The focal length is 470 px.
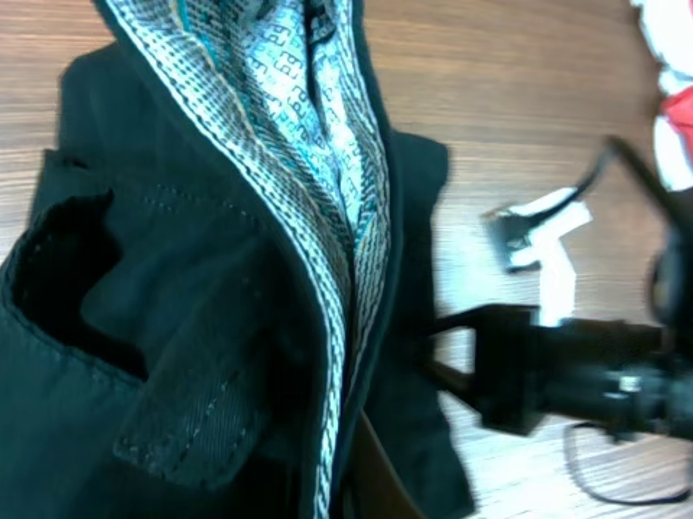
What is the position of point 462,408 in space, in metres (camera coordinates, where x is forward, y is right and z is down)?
(0.361, 0.088, 0.114)

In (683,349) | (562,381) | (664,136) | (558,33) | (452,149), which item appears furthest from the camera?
(664,136)

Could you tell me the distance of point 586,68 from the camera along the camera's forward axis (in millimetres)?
434

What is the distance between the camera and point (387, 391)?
0.330 m

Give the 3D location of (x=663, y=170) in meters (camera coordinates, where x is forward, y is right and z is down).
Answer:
(0.463, 0.304, -0.085)

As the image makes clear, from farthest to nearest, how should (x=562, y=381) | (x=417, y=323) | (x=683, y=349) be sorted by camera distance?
(x=417, y=323) > (x=562, y=381) > (x=683, y=349)

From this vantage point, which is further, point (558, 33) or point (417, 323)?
point (558, 33)

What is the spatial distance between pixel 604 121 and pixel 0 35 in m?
0.469

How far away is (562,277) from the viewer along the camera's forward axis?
1.341ft

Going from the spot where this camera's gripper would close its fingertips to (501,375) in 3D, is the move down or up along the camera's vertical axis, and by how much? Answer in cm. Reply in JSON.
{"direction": "down", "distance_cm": 2.9}

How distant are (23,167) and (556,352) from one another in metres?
0.311

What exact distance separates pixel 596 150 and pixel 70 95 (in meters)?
0.422

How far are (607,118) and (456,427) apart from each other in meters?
0.311

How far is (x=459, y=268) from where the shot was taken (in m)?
0.367

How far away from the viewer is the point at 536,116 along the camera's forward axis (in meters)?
0.407

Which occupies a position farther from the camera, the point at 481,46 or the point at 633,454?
the point at 633,454

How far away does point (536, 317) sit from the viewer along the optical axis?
266 mm

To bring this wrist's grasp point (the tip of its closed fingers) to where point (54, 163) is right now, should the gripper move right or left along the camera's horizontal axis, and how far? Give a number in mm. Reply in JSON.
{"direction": "left", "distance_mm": 154}

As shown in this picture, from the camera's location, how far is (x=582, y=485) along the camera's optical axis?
40.6 centimetres

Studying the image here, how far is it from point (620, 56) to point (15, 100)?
49.7cm

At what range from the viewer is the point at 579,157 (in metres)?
0.424

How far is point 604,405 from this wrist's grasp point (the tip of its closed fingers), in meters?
0.204

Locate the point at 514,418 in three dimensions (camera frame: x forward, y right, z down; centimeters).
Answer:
(24.7, 8.7, 8.3)

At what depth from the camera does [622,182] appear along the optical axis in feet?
1.456

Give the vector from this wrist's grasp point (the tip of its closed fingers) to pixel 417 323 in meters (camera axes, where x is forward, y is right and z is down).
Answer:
(0.250, 0.058, 0.013)

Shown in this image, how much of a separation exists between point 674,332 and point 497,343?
81 mm
